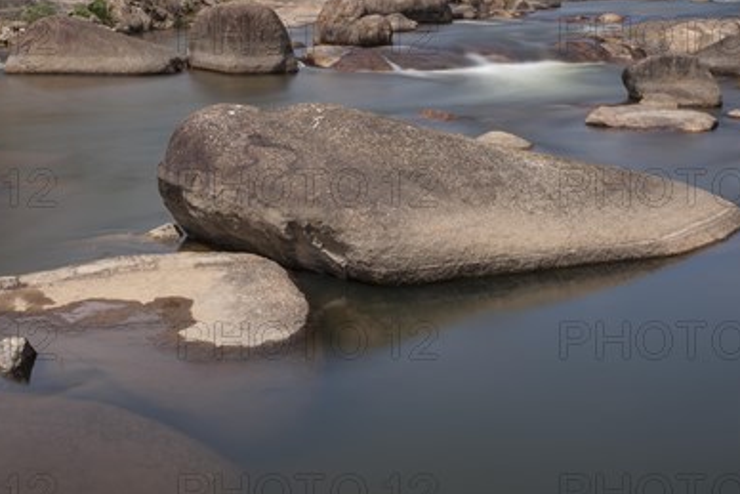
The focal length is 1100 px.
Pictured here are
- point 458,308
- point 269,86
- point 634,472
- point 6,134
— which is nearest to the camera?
point 634,472

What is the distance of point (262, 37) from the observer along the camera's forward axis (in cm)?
2613

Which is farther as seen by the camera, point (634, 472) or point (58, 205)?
point (58, 205)

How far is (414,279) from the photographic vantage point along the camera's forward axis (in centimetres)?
1063

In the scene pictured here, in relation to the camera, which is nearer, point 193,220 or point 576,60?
point 193,220

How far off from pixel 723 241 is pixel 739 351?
114 inches

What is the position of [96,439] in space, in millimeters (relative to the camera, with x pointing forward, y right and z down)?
(7592, -1884, 1326)

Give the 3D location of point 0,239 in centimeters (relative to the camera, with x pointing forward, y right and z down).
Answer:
(1272, -426, -9)

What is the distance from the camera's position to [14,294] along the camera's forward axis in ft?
32.6

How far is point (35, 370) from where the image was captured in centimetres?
863

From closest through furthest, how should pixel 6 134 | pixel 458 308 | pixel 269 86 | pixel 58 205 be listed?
pixel 458 308 < pixel 58 205 < pixel 6 134 < pixel 269 86

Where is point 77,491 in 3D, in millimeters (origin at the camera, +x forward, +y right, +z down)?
(7019, -1863, 1553)

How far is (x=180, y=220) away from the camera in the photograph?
11769mm

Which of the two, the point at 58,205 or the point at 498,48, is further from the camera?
the point at 498,48

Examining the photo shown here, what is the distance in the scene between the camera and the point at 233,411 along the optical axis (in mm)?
8182

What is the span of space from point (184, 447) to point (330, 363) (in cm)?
195

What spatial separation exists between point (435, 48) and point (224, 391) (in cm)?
2203

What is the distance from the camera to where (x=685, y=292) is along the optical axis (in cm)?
1076

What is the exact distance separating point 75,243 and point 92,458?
564 cm

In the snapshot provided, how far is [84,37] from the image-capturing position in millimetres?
26014

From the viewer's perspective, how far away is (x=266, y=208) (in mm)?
10626

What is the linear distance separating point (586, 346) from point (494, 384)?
1172 millimetres

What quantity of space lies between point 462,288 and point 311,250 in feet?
4.94
